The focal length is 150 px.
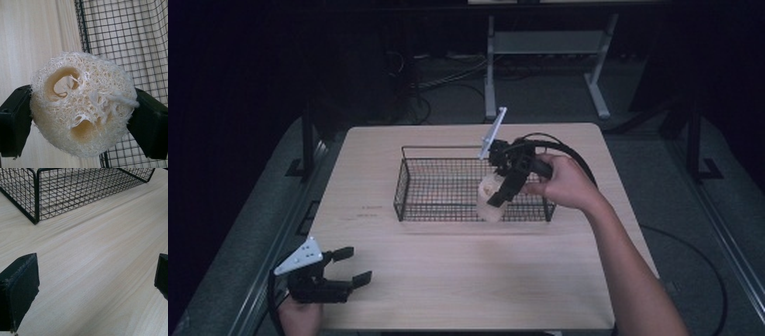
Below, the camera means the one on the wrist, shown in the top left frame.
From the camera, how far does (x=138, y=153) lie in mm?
271

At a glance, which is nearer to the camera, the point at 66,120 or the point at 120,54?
the point at 66,120

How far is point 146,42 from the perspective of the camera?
0.957 ft

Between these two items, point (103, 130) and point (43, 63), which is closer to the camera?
point (103, 130)

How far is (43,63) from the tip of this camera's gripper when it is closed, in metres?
0.178

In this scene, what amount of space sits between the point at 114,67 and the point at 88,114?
1.14 inches

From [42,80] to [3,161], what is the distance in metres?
0.243

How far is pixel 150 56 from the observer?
11.41 inches

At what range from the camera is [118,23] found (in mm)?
291

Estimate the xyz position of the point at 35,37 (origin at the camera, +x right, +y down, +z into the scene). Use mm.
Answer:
(-91, -87, 274)

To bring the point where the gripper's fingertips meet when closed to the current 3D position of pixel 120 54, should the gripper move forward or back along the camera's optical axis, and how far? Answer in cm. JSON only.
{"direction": "forward", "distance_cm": 17.3}

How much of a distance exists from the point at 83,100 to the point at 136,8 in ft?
0.917

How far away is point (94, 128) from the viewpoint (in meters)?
0.083

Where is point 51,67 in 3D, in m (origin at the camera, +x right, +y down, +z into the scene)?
(-0.018, -0.009, 0.084)

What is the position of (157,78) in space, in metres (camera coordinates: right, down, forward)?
(0.127, -0.010, 0.287)

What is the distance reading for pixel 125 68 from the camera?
11.15 inches

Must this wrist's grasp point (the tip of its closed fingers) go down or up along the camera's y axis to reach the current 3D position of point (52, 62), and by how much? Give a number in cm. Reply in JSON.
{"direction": "up", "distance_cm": 1.9}

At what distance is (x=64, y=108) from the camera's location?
0.080 meters

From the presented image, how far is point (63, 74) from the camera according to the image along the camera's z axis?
8.6 cm

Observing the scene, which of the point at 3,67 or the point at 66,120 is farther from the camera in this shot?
the point at 3,67

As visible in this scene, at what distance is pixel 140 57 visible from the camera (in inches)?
11.34

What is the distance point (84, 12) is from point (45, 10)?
7.6 centimetres

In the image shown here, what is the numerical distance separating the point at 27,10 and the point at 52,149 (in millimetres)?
260

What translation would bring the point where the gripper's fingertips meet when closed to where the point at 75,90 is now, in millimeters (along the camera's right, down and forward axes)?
(2, -3, -32)

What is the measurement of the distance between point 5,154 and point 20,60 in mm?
229
